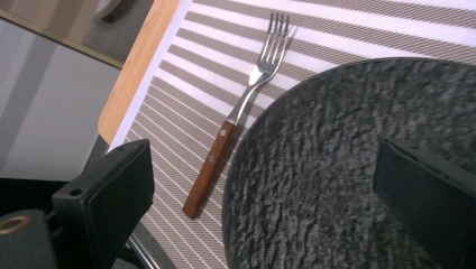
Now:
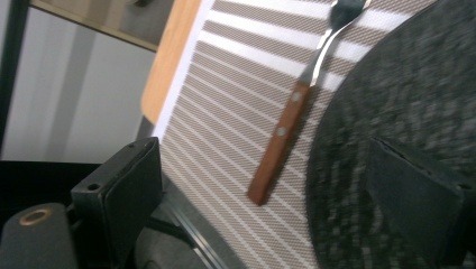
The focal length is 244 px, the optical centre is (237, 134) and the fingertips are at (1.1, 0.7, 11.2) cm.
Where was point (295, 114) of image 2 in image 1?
[222, 146]
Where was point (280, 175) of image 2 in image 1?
[211, 193]
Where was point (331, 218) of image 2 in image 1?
[240, 227]
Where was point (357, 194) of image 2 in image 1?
[258, 209]
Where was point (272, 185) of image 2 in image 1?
[204, 202]
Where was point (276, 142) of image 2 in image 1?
[207, 168]
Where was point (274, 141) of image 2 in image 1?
[205, 167]
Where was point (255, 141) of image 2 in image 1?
[193, 165]
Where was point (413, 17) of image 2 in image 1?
[302, 83]
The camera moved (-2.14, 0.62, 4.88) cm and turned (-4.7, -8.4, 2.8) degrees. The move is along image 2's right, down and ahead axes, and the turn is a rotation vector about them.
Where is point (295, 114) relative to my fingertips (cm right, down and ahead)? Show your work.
In image 1: (222, 146)
Lens distortion: small
Corrected for the turn = (222, 146) rotated by (4.7, 8.4, -2.8) degrees = (258, 126)
Parallax in x = 258 - 295 = -37 px
Pixels from centre = 258 - 237 = 21 px
Depth = (focal length * move right - pixels from centre * move ahead) / parallax = (244 * (-2.14) - 21 * 4.88) / (-37) = (-522.16 - 102.48) / (-37) = -624.64 / (-37) = 16.9 cm
Right of the camera = (x - centre x) * depth / focal length = (295 - 237) * 16.9 / 244 = 4.0 cm
Down from the camera = (y - centre y) * depth / focal length = (114 - 134) * 16.9 / 244 = -1.4 cm
From the fingertips = (right, down, depth) - fingertips = (4.0, -1.4, 16.9) - (1.1, 0.7, 11.2) = (2.9, -2.1, 5.7) cm
Between the fingers? no
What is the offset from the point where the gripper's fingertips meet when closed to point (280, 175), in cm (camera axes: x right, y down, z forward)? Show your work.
In image 1: (211, 193)
Lens distortion: small
Corrected for the turn = (211, 193) rotated by (4.7, 8.4, -2.8) degrees = (249, 172)
Parallax in x = 249 - 280 = -31 px
Pixels from centre = 249 - 237 = 12 px
Depth = (focal length * move right - pixels from centre * move ahead) / parallax = (244 * (-2.14) - 12 * 4.88) / (-31) = (-522.16 - 58.56) / (-31) = -580.72 / (-31) = 18.7 cm
Right of the camera = (x - centre x) * depth / focal length = (280 - 237) * 18.7 / 244 = 3.3 cm
Down from the camera = (y - centre y) * depth / focal length = (175 - 134) * 18.7 / 244 = 3.1 cm
From the fingertips = (right, down, depth) - fingertips = (3.3, 3.1, 18.7) - (1.1, 0.7, 11.2) = (2.2, 2.4, 7.5) cm
Between the fingers? no
